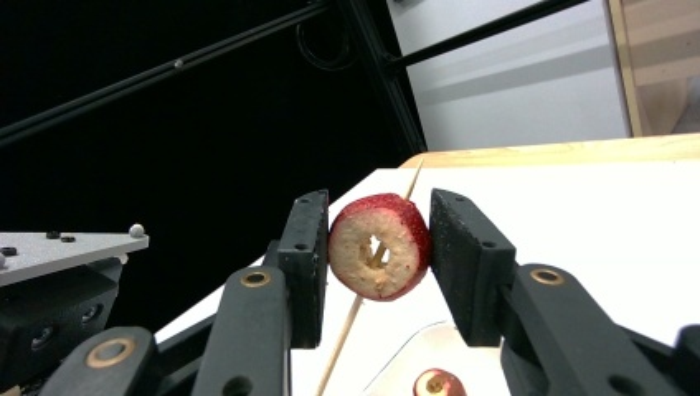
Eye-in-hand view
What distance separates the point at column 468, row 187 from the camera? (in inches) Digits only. 17.3
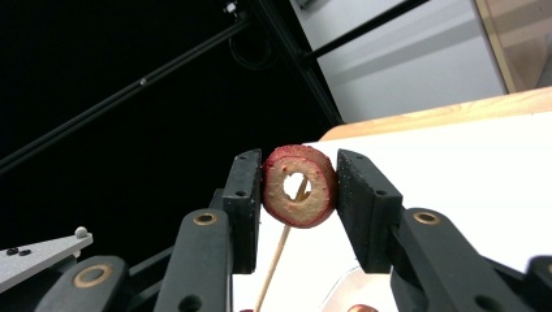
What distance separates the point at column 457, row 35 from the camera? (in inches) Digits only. 49.1
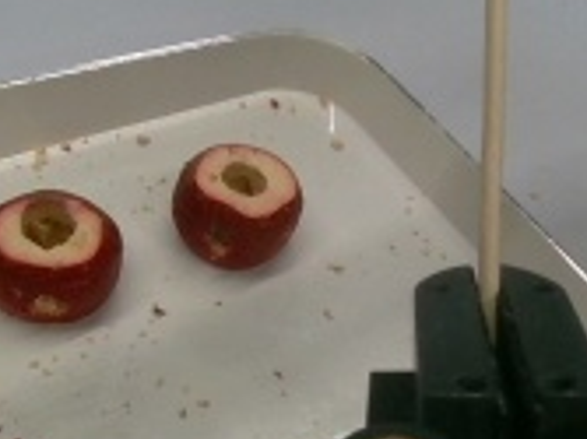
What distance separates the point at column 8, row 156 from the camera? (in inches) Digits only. 8.1
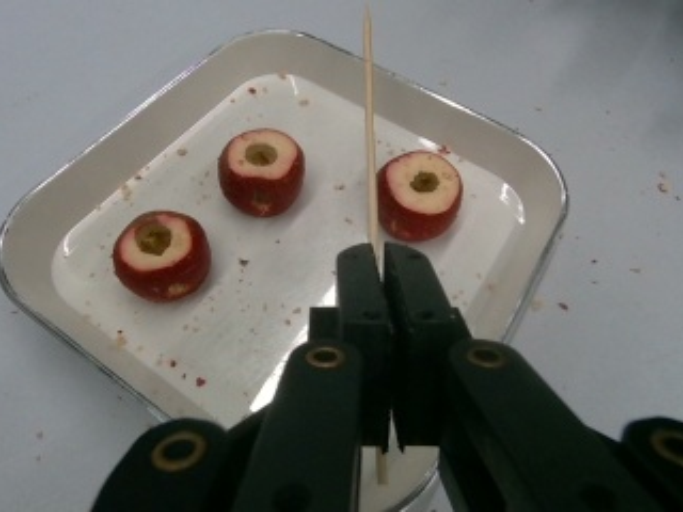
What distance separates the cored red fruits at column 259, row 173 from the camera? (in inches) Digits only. 6.0
